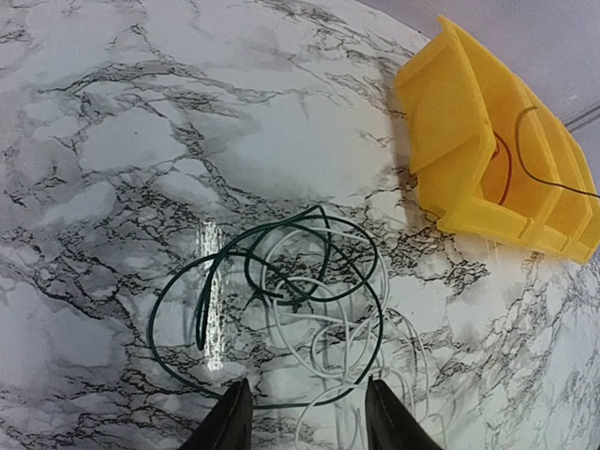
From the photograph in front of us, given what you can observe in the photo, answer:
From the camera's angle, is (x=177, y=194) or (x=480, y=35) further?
(x=480, y=35)

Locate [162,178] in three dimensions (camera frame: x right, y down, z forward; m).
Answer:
(-0.074, -0.027, 0.150)

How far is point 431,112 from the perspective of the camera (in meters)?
0.222

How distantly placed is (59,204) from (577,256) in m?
0.517

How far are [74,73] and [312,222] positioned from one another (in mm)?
175

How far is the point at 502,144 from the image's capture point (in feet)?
0.856

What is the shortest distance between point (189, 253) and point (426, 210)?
17.3 centimetres

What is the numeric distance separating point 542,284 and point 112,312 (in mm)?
413

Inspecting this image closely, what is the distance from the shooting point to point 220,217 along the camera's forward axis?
15.9cm

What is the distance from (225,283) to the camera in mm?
150

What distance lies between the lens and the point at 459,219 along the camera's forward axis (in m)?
0.192

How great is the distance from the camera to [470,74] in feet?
0.599

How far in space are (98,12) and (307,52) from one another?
0.168m

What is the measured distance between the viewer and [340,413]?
154mm

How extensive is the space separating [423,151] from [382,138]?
34 mm

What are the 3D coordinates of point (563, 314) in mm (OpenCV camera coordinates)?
(351, 113, 321)

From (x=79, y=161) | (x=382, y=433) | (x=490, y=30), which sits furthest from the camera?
(x=490, y=30)

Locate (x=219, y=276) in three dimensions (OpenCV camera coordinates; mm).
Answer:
(-42, 22, 150)

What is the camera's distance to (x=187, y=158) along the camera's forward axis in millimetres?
160

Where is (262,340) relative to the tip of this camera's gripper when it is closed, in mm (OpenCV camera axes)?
(-22, 1, 57)

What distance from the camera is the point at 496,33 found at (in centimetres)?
36.9

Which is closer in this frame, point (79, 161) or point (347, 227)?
point (79, 161)

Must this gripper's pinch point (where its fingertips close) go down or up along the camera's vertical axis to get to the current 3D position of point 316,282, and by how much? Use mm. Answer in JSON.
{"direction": "up", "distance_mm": 26}

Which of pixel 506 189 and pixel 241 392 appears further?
pixel 506 189

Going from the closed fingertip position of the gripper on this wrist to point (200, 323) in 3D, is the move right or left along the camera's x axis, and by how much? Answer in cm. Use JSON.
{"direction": "left", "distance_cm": 5.0}

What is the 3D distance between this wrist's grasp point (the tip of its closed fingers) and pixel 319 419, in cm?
7.3

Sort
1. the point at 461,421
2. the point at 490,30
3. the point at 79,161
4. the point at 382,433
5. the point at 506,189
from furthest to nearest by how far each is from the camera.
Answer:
the point at 490,30 > the point at 506,189 > the point at 461,421 > the point at 79,161 > the point at 382,433
